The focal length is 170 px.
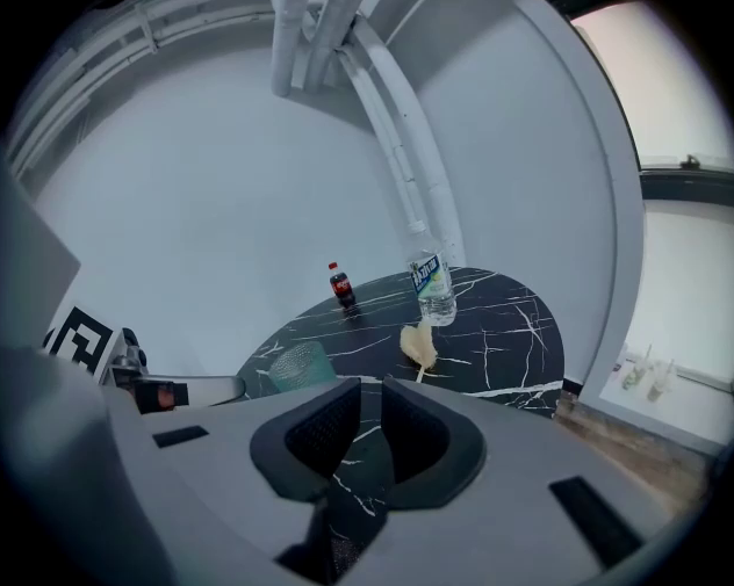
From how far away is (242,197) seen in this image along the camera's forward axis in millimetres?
707

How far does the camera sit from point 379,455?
0.15 metres

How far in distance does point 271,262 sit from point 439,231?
801mm

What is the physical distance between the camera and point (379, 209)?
1.00 metres

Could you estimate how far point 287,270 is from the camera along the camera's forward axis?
86.0cm

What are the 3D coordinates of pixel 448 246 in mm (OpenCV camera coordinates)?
(320, -182, 637)

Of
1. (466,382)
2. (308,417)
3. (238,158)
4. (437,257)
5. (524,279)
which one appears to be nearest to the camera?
(308,417)

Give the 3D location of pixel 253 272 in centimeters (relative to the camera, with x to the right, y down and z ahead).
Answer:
(-57.0, -10.5, 79.2)

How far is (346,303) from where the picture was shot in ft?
1.95

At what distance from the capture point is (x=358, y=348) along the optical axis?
356 millimetres

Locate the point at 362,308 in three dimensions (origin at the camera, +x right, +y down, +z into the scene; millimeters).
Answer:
(-13, 48, 554)

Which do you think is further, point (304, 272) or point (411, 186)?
point (304, 272)

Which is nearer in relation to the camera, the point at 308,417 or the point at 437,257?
the point at 308,417

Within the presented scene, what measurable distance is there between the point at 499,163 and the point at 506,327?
2.057 feet

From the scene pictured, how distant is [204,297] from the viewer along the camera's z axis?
70.6 centimetres

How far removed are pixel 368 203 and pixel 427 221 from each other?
1.409ft

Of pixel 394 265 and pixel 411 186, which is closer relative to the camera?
pixel 411 186

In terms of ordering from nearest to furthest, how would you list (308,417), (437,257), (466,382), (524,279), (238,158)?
1. (308,417)
2. (466,382)
3. (437,257)
4. (524,279)
5. (238,158)

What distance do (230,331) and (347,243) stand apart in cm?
80.1

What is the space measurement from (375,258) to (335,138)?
2.532ft

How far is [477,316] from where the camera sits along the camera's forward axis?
0.30 metres

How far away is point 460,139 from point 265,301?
115.7 centimetres

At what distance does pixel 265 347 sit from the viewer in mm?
526
